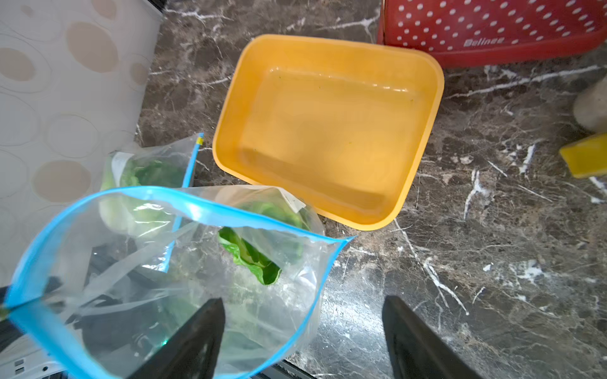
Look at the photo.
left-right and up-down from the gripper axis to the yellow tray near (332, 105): Right by 5.3 cm, then up by 3.8 cm.
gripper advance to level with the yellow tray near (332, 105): 36.2 cm.
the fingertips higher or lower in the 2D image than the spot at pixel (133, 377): Higher.
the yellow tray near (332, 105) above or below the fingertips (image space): Above.
